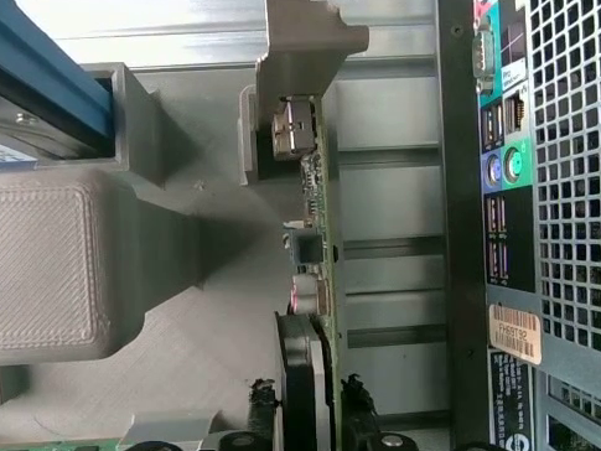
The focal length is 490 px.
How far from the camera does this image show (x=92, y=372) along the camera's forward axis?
0.203 meters

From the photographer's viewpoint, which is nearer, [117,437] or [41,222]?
[41,222]

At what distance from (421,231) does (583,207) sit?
8.2 centimetres

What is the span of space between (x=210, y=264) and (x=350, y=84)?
0.100 meters

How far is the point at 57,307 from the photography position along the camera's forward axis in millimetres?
67

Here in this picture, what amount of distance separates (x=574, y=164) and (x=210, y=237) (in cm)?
13.7

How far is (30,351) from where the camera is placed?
0.222 ft

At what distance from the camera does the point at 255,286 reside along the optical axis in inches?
8.29

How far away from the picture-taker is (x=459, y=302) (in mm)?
204

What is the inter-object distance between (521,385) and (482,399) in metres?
0.016

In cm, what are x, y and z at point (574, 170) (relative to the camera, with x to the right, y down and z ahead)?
(8.0, -1.6, 14.5)

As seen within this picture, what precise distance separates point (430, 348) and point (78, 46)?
0.669 ft

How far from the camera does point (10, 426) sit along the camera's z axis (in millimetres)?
200

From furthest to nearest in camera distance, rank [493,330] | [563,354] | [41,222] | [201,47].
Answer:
1. [201,47]
2. [493,330]
3. [563,354]
4. [41,222]

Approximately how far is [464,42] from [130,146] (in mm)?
138

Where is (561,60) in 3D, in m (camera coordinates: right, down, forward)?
(0.078, -0.049, 0.149)

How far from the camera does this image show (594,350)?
137 mm

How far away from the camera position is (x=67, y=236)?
0.068 m

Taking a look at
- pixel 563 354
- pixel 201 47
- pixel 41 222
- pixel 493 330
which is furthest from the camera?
pixel 201 47

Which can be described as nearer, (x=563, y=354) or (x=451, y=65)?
(x=563, y=354)

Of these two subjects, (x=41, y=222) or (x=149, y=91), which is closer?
(x=41, y=222)

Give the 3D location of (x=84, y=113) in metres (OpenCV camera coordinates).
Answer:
(-0.066, -0.034, 0.148)

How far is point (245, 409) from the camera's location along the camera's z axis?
0.208 metres
